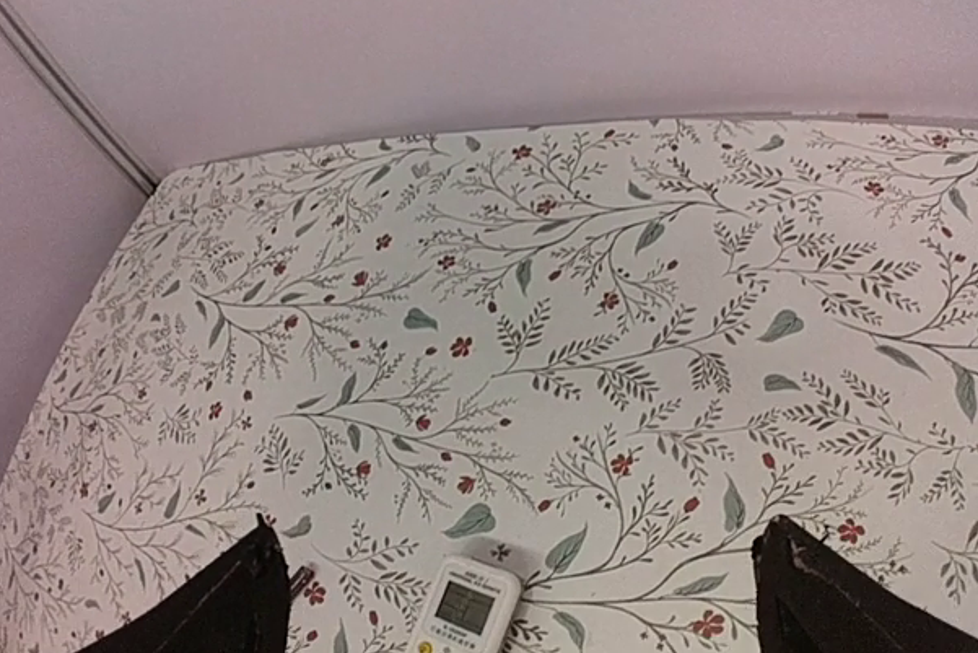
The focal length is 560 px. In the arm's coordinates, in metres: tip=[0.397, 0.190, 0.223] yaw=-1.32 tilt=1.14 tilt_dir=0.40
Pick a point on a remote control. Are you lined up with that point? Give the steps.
Remote control: pixel (472, 600)
Spot straight below the gripper: (642, 611)
Error right in the image ≈ -0.088 m
Error up in the image ≈ 0.011 m
Image right, in the arm's axes = (cos(yaw), sin(yaw)) = (cos(-1.32), sin(-1.32)) = (0.248, -0.969)
Image up, in the arm's axes = (-sin(yaw), cos(yaw)) = (0.969, 0.248)
Move = error right × image right + error up × image up = -0.088 × (0.248, -0.969) + 0.011 × (0.969, 0.248) = (-0.011, 0.088) m
Target = tip + move = (0.397, 0.190) + (-0.011, 0.088) = (0.386, 0.278) m
Distance to move = √((-0.011)² + 0.088²) = 0.089 m
Lined up (within 0.02 m)? 0.089 ≥ 0.02, so no
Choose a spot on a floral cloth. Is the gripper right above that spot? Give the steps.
Floral cloth: pixel (560, 355)
Spot straight below the gripper: (642, 611)
Error right in the image ≈ -0.036 m
Error up in the image ≈ 0.166 m
Image right, in the arm's axes = (cos(yaw), sin(yaw)) = (cos(-1.32), sin(-1.32)) = (0.248, -0.969)
Image up, in the arm's axes = (-sin(yaw), cos(yaw)) = (0.969, 0.248)
Move = error right × image right + error up × image up = -0.036 × (0.248, -0.969) + 0.166 × (0.969, 0.248) = (0.152, 0.076) m
Target = tip + move = (0.397, 0.190) + (0.152, 0.076) = (0.549, 0.266) m
Distance to move = √(0.152² + 0.076²) = 0.170 m
Lined up (within 0.02 m)? 0.170 ≥ 0.02, so no
